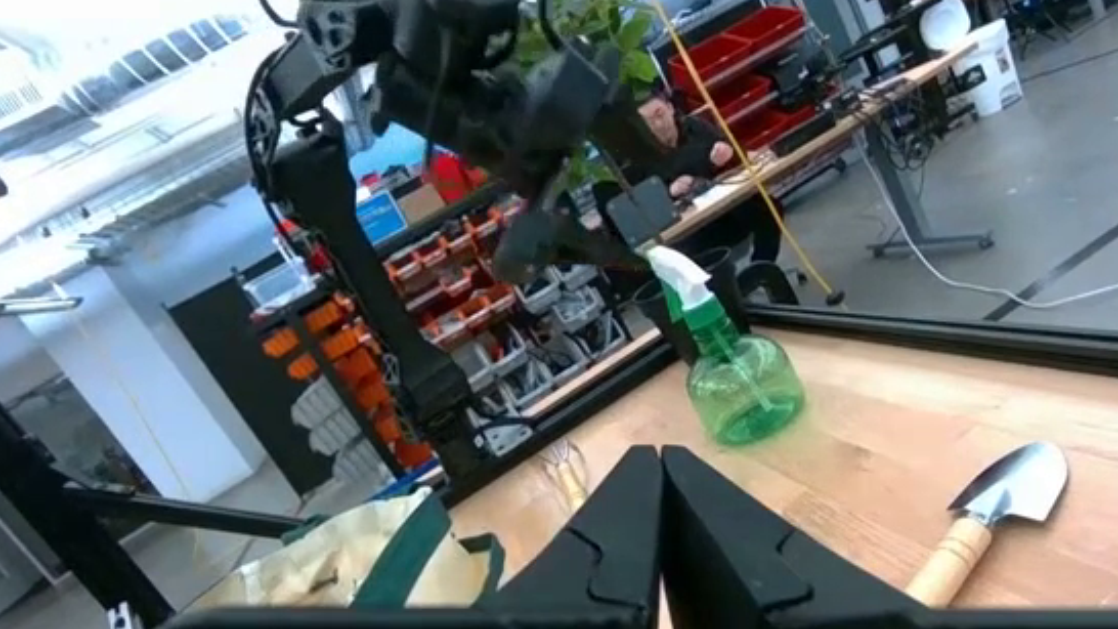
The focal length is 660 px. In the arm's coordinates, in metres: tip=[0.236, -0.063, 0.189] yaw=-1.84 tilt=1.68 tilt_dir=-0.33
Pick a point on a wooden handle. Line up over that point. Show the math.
Wooden handle: pixel (942, 576)
Spot straight below the gripper: below the image
Gap right in the image ≈ 0.069 m
Gap up in the image ≈ 0.167 m
Image right, in the arm's axes = (cos(yaw), sin(yaw)) = (cos(-1.84), sin(-1.84)) = (-0.266, -0.964)
Image up, in the arm's axes = (-sin(yaw), cos(yaw)) = (0.964, -0.266)
Move = gap right × image right + gap up × image up = 0.069 × (-0.266, -0.964) + 0.167 × (0.964, -0.266) = (0.143, -0.111) m
Goal = tip + move = (0.236, -0.063) + (0.143, -0.111) = (0.379, -0.174) m
Length of the move = √(0.143² + (-0.111)²) = 0.181 m
Lined up to begin with (within 0.02 m)? 0.181 ≥ 0.02, so no
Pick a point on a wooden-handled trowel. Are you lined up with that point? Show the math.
Wooden-handled trowel: pixel (1016, 488)
Spot straight below the gripper: below the image
Gap right in the image ≈ 0.129 m
Gap up in the image ≈ 0.206 m
Image right, in the arm's axes = (cos(yaw), sin(yaw)) = (cos(-1.84), sin(-1.84)) = (-0.266, -0.964)
Image up, in the arm's axes = (-sin(yaw), cos(yaw)) = (0.964, -0.266)
Move = gap right × image right + gap up × image up = 0.129 × (-0.266, -0.964) + 0.206 × (0.964, -0.266) = (0.164, -0.179) m
Goal = tip + move = (0.236, -0.063) + (0.164, -0.179) = (0.400, -0.242) m
Length of the move = √(0.164² + (-0.179)²) = 0.243 m
Lined up (within 0.02 m)? 0.243 ≥ 0.02, so no
